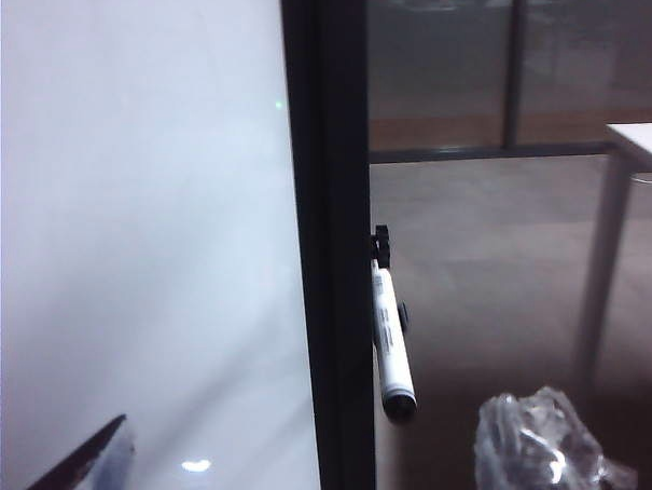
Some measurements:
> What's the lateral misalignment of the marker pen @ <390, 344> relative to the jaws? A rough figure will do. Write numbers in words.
right three centimetres
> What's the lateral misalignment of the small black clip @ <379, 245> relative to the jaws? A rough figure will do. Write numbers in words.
right two centimetres
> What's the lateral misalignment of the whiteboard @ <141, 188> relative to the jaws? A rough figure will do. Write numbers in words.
left ten centimetres
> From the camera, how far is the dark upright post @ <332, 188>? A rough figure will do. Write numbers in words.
twenty-three centimetres
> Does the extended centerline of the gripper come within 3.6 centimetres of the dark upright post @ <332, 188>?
yep
